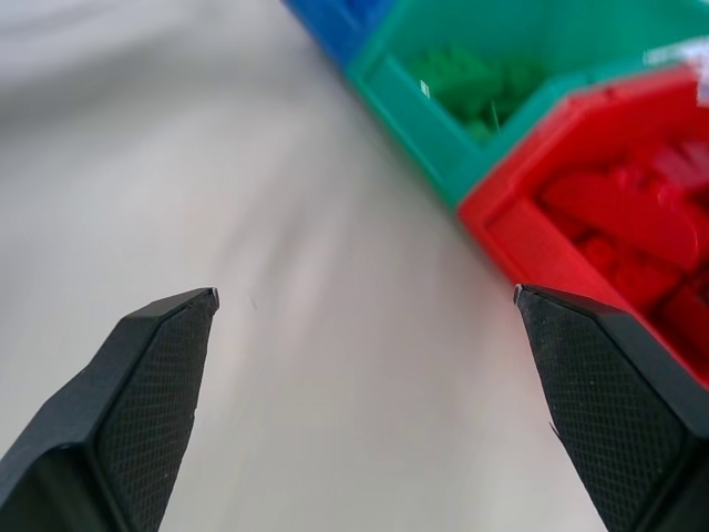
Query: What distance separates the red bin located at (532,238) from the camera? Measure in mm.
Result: I'd say 181 mm.
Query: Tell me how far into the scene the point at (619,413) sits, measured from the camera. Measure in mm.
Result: The camera is 66 mm from the point at (619,413).
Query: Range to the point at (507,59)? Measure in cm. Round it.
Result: Its depth is about 28 cm.
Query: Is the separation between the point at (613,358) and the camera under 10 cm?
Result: yes
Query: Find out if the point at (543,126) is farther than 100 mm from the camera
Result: yes
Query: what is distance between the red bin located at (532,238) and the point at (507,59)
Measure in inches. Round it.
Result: Estimated: 6 in.
